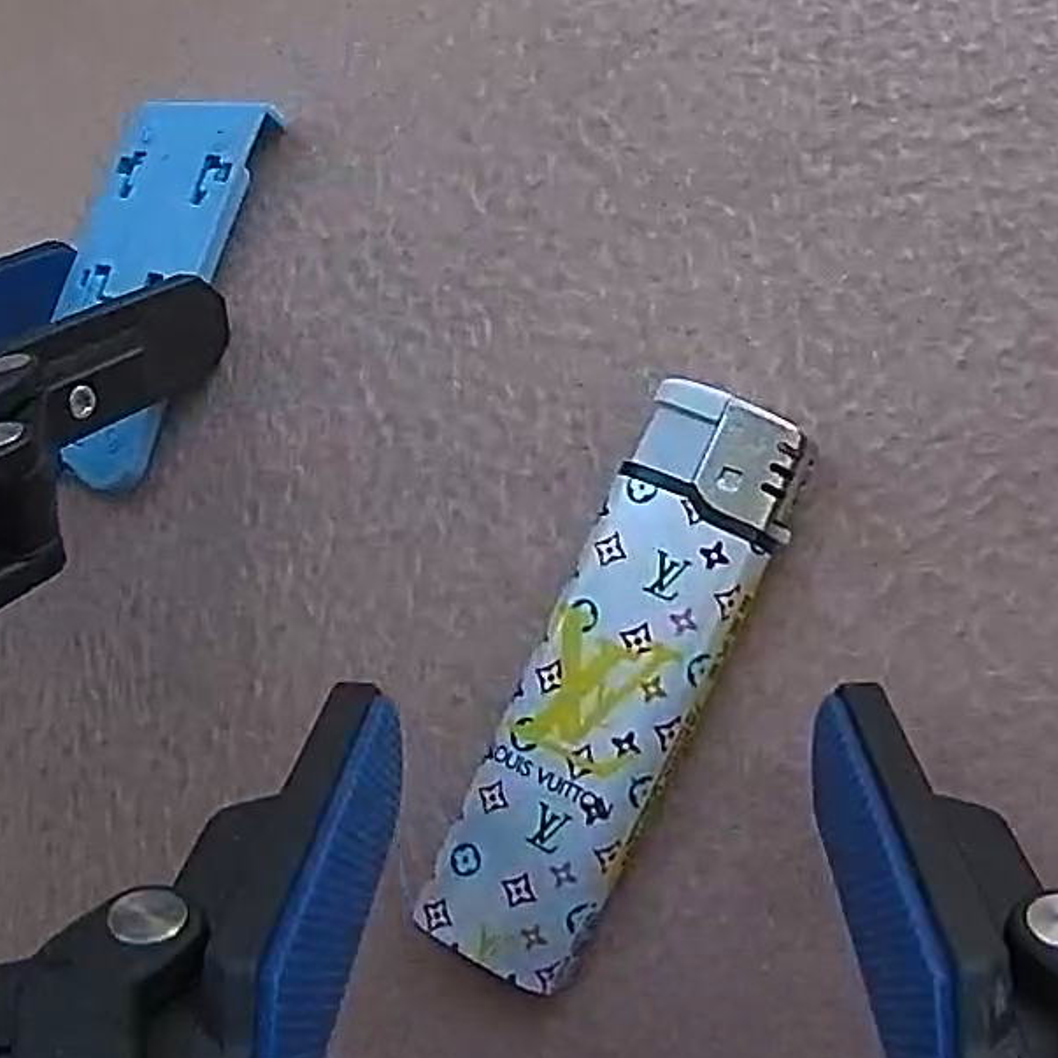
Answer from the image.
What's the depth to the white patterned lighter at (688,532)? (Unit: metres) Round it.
0.14 m
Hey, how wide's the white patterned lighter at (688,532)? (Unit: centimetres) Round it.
2 cm
